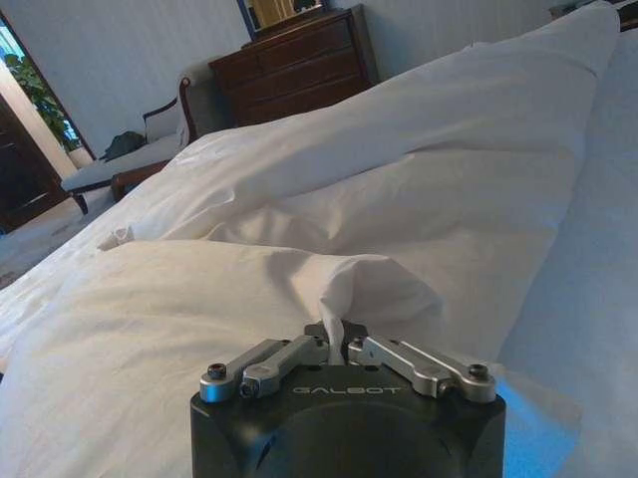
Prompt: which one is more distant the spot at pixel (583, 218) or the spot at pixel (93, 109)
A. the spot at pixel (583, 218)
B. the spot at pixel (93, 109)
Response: B

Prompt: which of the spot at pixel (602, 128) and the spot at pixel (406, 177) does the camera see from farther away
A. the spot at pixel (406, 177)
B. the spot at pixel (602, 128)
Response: B

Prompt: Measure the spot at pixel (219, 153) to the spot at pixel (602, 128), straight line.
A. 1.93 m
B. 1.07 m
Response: B

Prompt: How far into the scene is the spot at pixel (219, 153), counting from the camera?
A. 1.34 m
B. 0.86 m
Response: A

